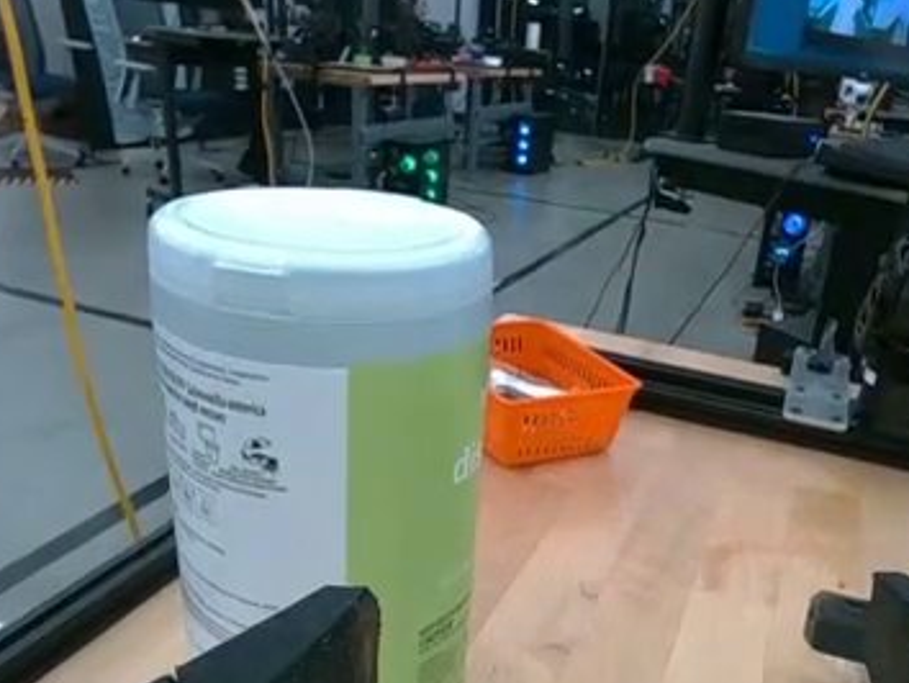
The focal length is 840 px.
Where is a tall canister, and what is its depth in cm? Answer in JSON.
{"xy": [322, 283], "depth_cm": 22.4}
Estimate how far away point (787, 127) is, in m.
1.16
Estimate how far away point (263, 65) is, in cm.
355.8
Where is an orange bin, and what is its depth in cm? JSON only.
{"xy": [563, 424], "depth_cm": 58.0}
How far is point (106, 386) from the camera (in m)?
2.56
